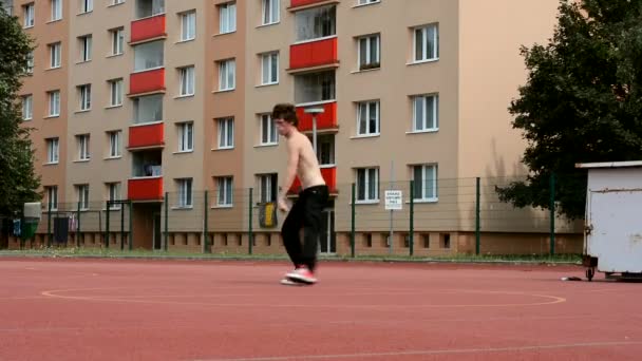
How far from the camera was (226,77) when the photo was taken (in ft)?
193

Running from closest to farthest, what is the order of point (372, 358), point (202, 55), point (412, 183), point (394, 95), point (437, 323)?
point (372, 358) < point (437, 323) < point (412, 183) < point (394, 95) < point (202, 55)

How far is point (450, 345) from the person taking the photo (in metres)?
7.80

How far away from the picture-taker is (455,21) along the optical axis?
155 feet

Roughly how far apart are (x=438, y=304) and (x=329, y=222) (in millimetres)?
40128

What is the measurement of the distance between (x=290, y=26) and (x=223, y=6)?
5.59m

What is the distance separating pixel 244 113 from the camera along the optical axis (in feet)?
187

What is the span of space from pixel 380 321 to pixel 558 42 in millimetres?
34499

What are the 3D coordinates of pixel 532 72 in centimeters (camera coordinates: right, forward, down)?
(717, 4253, -367)

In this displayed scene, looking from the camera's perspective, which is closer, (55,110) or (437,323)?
(437,323)

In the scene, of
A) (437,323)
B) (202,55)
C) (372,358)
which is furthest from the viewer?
(202,55)

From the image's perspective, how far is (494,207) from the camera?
130 ft

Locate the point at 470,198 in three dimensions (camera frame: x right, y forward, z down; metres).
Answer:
(4.43, 37.25, 0.55)

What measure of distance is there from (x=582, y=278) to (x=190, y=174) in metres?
41.5

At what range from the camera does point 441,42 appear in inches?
1885

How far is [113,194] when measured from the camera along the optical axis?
65312 mm

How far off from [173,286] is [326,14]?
3920 cm

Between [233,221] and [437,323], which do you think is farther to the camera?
[233,221]

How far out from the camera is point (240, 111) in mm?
57375

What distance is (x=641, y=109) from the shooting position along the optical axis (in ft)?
127

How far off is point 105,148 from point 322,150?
16.4 metres

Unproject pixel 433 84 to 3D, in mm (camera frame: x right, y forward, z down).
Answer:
(4315, 48188, -3667)

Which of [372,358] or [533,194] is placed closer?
[372,358]
